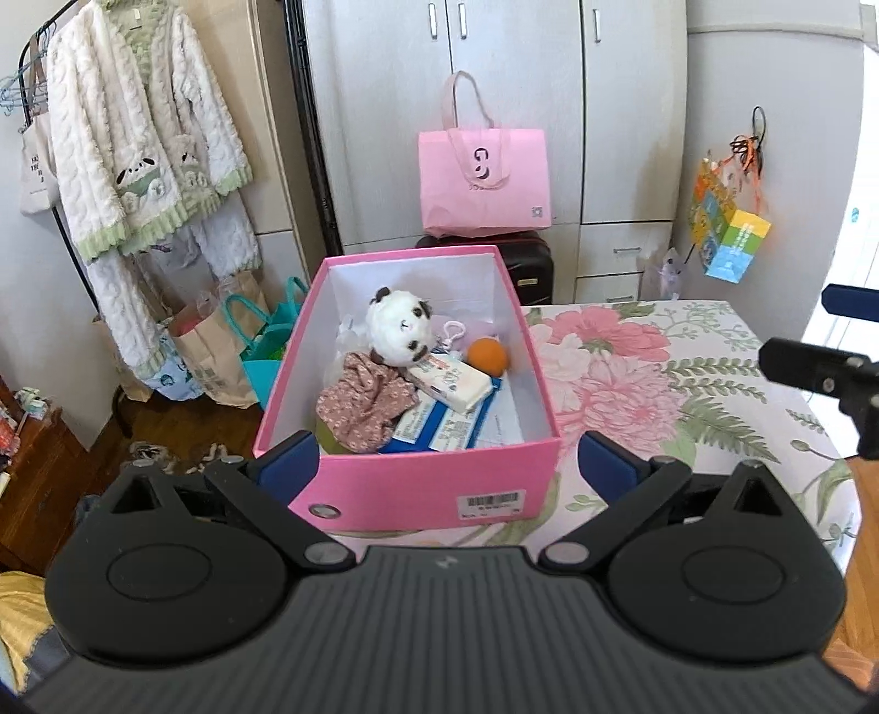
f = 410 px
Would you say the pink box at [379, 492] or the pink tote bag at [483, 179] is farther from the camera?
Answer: The pink tote bag, I'd say.
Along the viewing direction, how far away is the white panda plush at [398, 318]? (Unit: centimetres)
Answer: It's about 38 centimetres away.
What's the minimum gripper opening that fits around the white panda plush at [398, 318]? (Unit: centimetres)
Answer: About 6 centimetres across.
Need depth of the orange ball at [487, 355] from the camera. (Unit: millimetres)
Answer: That's 419 millimetres.
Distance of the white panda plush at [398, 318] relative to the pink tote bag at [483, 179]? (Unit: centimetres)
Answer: About 68 centimetres.
